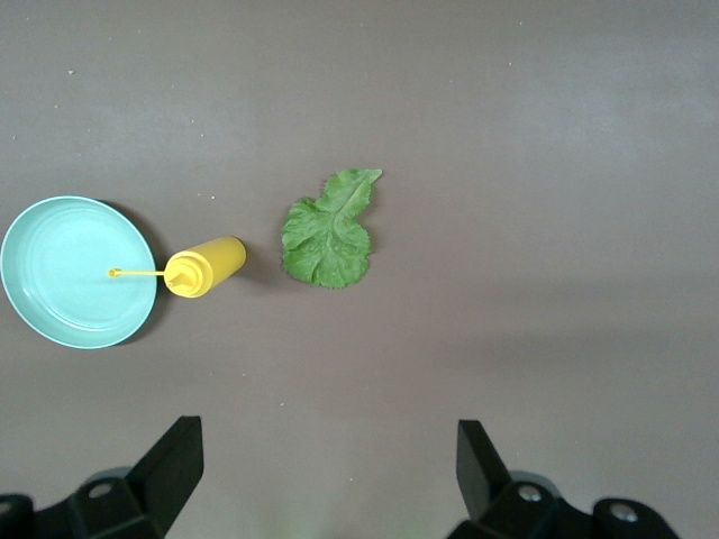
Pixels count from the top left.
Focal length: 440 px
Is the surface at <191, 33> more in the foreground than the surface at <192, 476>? No.
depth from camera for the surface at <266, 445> The depth is 0.619 m.
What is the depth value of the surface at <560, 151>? Its depth is about 0.539 m.
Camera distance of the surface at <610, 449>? The depth is 0.614 m.
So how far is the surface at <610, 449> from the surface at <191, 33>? My estimate is 0.784 m.
